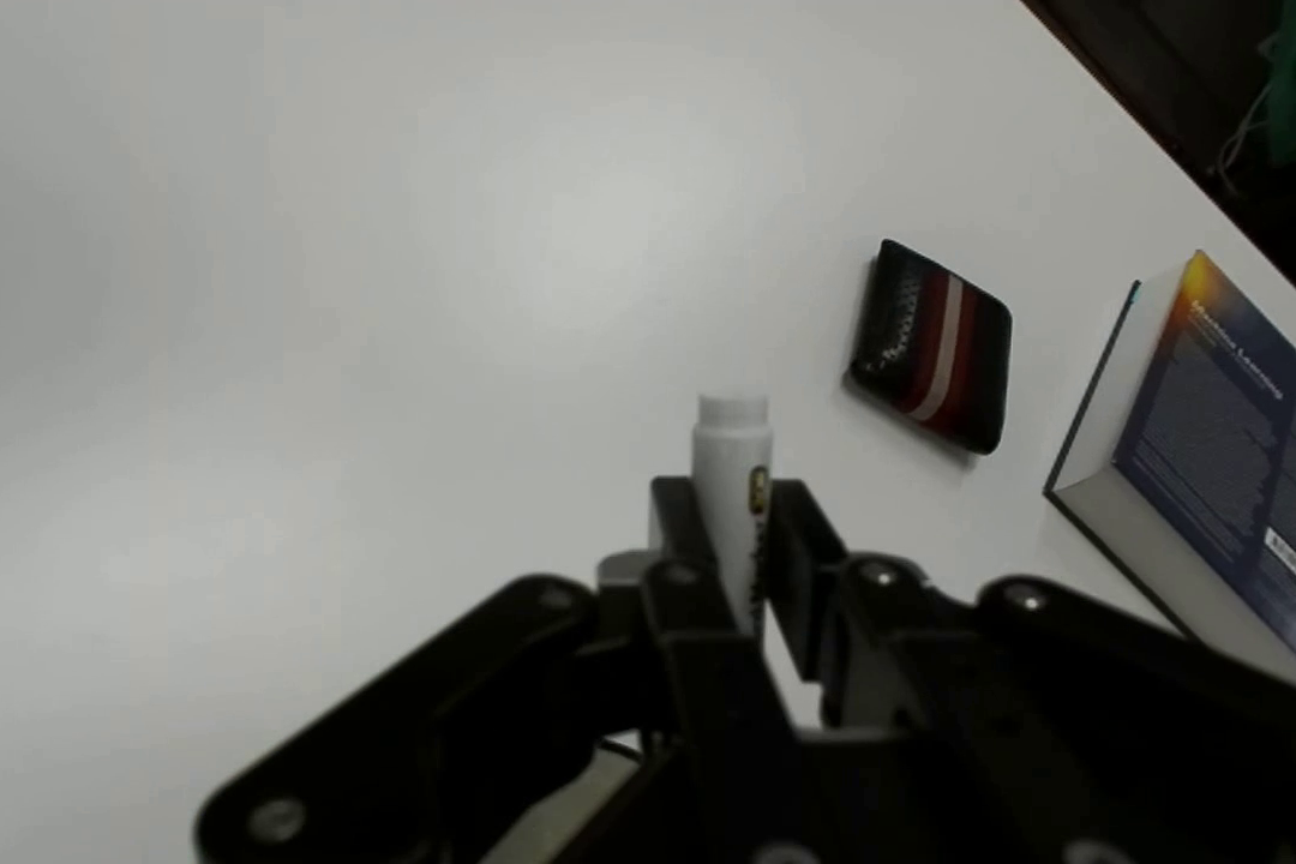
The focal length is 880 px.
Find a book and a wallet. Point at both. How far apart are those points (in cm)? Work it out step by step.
Book: at (1219, 444), depth: about 51.3 cm
Wallet: at (931, 349), depth: about 47.0 cm
Offset in the image plane: about 19.2 cm
Depth offset = 51.3 - 47.0 = 4.3 cm
Distance = sqrt(offset in the image plane^2 + depth offset^2) = sqrt(19.2^2 + 4.3^2) = 19.7 cm
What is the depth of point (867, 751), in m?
0.095
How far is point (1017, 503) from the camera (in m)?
0.488
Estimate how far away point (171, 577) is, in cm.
29.4
